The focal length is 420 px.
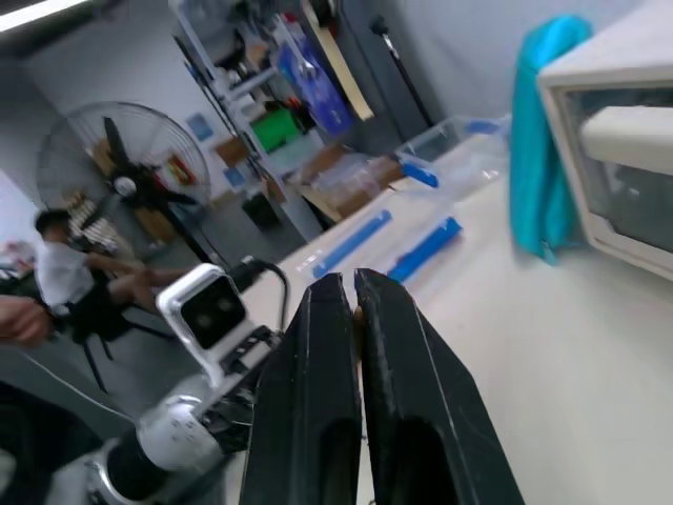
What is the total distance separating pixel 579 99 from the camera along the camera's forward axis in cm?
30.6

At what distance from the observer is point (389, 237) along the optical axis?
633 mm

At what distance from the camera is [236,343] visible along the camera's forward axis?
11.74 inches

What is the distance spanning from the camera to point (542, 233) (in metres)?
0.410

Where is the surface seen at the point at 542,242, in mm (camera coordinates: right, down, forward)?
(214, -9, 417)

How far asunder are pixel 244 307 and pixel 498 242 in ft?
1.118

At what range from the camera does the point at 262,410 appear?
6.2cm

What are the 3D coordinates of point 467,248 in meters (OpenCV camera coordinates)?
(0.175, -0.003, 0.529)

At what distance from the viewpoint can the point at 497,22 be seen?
0.866m

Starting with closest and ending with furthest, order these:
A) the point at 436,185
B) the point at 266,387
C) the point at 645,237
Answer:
1. the point at 266,387
2. the point at 645,237
3. the point at 436,185

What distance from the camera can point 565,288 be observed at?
39.1 centimetres

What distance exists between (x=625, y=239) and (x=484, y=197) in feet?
0.935

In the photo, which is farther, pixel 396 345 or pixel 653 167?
pixel 653 167

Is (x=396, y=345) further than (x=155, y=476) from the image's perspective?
No

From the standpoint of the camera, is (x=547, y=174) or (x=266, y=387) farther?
(x=547, y=174)

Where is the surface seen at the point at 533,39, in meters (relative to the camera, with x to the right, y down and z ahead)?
(0.181, -0.189, 0.364)

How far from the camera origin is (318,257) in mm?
758

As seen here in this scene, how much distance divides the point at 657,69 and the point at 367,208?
0.591 meters

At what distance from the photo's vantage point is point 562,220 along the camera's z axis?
0.395m

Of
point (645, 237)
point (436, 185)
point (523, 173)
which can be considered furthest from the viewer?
point (436, 185)

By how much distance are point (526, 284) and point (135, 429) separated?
39.7 cm

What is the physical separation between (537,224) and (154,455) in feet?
1.312
